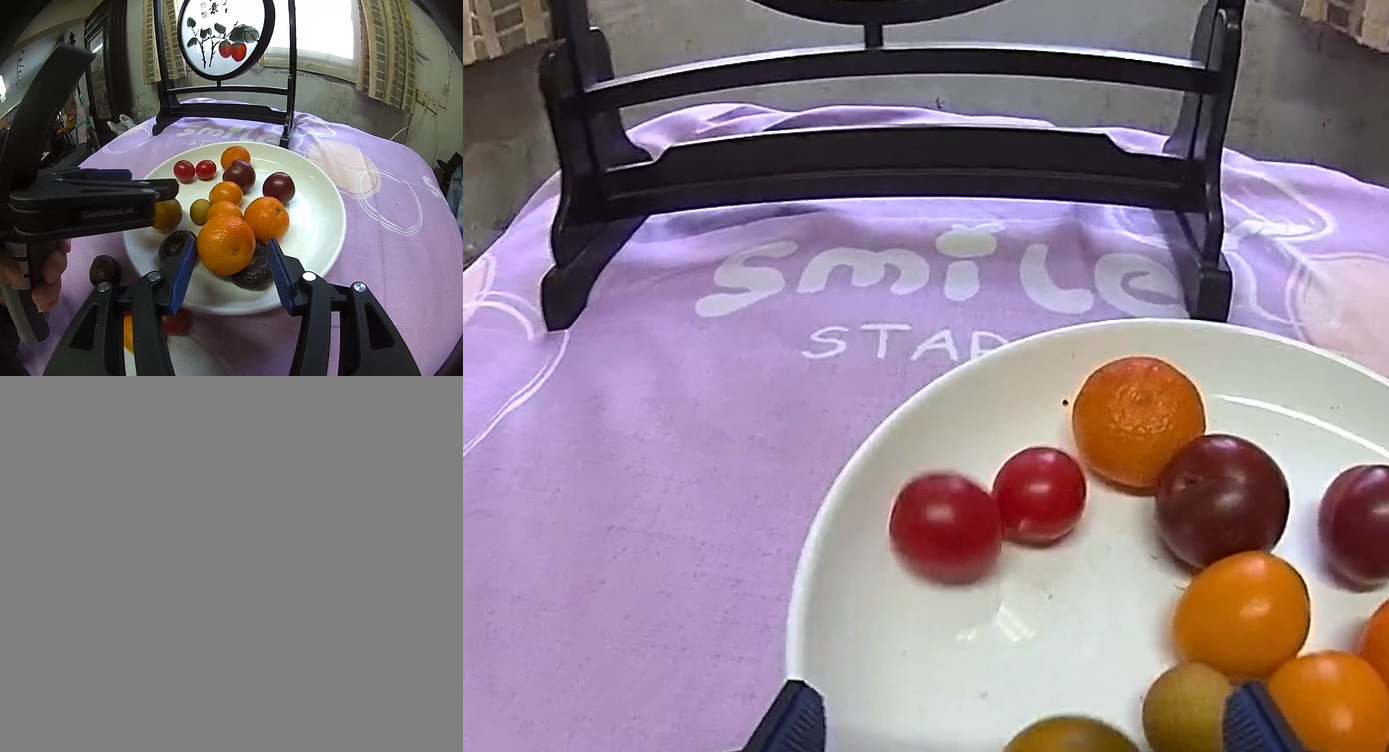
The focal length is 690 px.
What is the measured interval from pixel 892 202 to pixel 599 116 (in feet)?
0.61

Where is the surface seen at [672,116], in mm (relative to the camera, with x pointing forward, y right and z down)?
(510, -210, -220)

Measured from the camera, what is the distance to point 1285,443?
0.23 meters

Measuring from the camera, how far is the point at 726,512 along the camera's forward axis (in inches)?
8.80

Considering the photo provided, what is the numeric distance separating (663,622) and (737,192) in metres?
0.26

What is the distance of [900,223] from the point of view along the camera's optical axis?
1.234ft

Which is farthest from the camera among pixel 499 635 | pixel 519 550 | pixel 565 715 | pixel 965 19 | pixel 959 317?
pixel 965 19

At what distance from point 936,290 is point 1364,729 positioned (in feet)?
0.83

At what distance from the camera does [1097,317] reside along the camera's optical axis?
303 mm

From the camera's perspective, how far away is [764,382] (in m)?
0.27

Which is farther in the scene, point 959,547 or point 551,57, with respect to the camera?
point 551,57

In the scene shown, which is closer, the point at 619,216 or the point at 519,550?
the point at 519,550

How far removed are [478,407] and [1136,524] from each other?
0.29m

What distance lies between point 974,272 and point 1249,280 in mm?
148

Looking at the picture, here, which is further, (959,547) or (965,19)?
(965,19)

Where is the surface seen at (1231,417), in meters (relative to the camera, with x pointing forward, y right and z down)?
(0.238, 0.114, 0.013)

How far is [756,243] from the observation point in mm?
371

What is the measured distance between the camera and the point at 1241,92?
870 millimetres

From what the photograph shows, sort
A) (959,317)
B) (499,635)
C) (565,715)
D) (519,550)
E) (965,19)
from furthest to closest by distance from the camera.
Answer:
(965,19) → (959,317) → (519,550) → (499,635) → (565,715)

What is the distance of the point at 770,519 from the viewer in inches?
8.69

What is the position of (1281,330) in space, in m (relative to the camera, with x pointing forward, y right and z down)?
(0.303, 0.171, -0.029)

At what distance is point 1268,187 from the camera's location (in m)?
0.42

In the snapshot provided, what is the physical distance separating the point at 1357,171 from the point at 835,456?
1023mm
